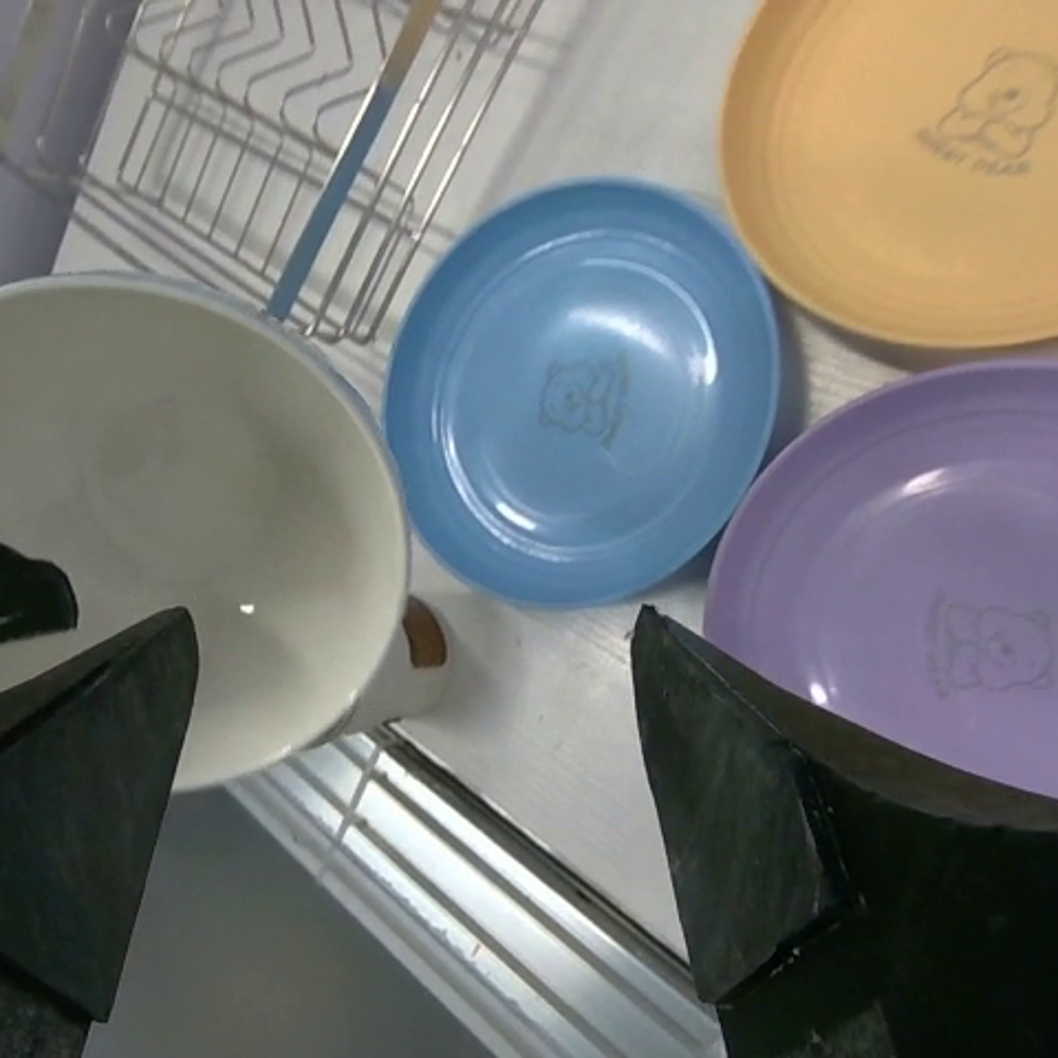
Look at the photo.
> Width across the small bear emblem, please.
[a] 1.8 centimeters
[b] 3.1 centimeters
[b] 3.1 centimeters
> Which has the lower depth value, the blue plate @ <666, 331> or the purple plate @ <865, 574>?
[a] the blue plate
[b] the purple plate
[b] the purple plate
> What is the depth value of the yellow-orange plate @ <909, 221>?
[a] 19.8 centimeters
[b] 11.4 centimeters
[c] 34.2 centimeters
[c] 34.2 centimeters
